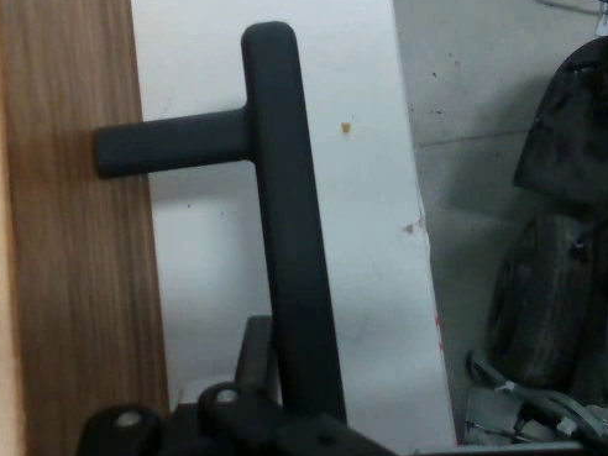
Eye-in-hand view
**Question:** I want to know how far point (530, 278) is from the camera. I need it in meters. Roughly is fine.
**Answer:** 0.93 m

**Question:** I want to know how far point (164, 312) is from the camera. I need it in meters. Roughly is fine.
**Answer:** 0.24 m

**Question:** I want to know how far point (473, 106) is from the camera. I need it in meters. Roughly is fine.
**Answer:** 1.05 m

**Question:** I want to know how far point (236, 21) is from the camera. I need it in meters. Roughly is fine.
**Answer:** 0.26 m

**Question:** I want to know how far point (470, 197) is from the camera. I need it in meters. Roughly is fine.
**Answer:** 1.03 m

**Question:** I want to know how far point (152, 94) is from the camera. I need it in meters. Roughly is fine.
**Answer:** 0.26 m

